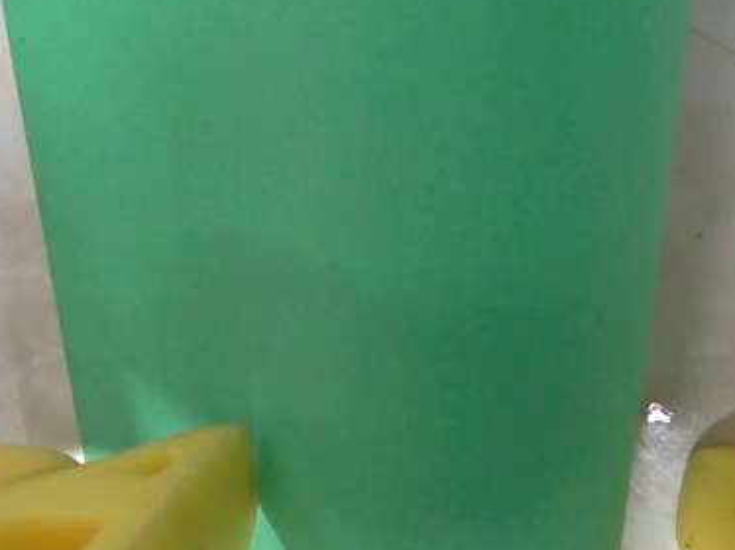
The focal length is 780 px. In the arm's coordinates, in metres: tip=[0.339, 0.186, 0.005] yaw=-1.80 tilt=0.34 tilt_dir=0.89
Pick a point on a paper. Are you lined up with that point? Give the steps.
Paper: pixel (344, 83)
Where the gripper would land: (487, 463)
Offset right in the picture ≈ -0.011 m
Offset up in the picture ≈ 0.048 m
Picture right, in the arm's axes = (cos(yaw), sin(yaw)) = (cos(-1.80), sin(-1.80)) = (-0.227, -0.974)
Picture up, in the arm's axes = (-sin(yaw), cos(yaw)) = (0.974, -0.227)
Move = offset right · picture right + offset up · picture up = -0.011 · (-0.227, -0.974) + 0.048 · (0.974, -0.227) = (0.049, 0.000) m
Goal = tip + move = (0.339, 0.186) + (0.049, 0.000) = (0.388, 0.186) m
Length of the move = √(0.049² + 0.000²) = 0.049 m
Lined up (within 0.02 m)? 0.049 ≥ 0.02, so no
